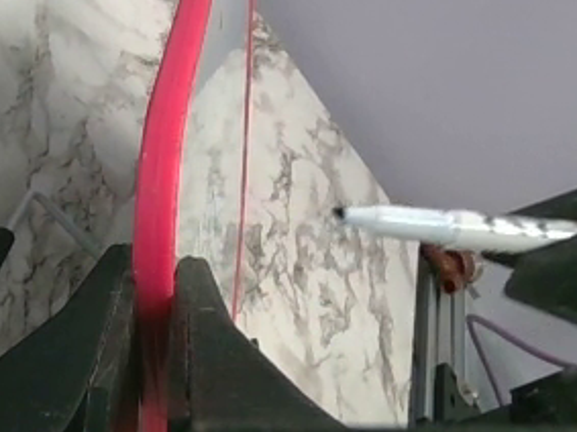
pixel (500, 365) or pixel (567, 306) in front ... pixel (567, 306)
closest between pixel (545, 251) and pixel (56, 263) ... pixel (545, 251)
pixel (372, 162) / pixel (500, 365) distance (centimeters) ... 27.7
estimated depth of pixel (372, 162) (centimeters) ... 92.4
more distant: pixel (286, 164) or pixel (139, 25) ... pixel (286, 164)
